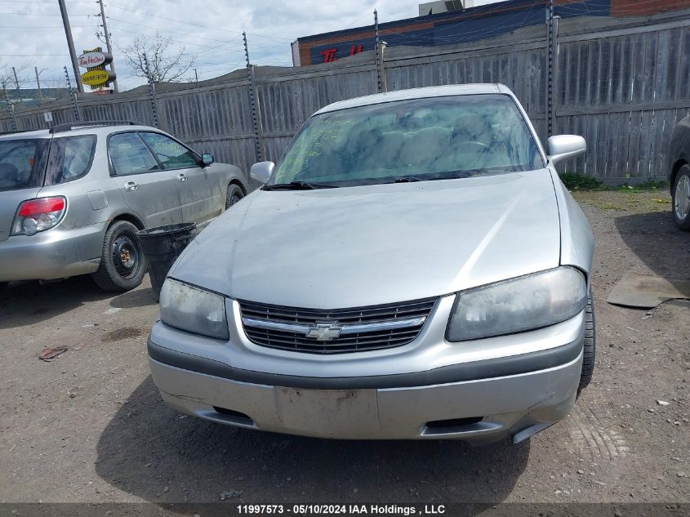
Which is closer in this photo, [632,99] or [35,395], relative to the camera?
[35,395]

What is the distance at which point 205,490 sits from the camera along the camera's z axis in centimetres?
240

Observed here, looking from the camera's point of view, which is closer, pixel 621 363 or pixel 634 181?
pixel 621 363

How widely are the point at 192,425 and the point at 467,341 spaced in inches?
68.1

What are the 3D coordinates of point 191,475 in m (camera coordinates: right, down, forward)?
(-0.72, 1.02, 2.51)

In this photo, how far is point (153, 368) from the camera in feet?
7.84

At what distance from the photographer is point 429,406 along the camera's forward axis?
192cm

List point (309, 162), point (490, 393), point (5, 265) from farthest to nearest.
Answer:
point (5, 265), point (309, 162), point (490, 393)

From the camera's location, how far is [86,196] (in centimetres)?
498

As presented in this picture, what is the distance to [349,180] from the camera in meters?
3.20

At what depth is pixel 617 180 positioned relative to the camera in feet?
28.2

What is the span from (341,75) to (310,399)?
888cm

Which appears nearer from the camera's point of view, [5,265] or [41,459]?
[41,459]

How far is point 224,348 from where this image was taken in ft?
7.09

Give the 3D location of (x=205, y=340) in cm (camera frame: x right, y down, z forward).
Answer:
(-58, 34, 224)

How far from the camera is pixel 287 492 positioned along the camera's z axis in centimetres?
234

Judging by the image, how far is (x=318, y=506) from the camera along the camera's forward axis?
2.23m

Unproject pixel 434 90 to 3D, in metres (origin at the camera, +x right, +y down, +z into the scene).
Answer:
(0.65, -1.22, 3.90)

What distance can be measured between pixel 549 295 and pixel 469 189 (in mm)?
890

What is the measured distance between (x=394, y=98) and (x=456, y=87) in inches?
18.7

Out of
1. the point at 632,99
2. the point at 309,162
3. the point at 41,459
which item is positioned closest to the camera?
the point at 41,459

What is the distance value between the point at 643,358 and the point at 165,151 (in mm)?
5349

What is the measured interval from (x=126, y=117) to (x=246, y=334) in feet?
40.8
